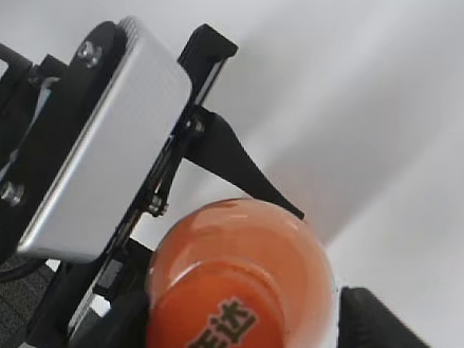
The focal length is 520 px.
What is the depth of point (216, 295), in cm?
10.8
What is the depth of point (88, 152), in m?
0.143
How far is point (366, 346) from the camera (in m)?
0.096
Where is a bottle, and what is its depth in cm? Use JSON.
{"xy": [241, 282], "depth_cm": 11.0}
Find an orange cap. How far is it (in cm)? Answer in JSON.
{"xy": [216, 342], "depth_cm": 10.6}
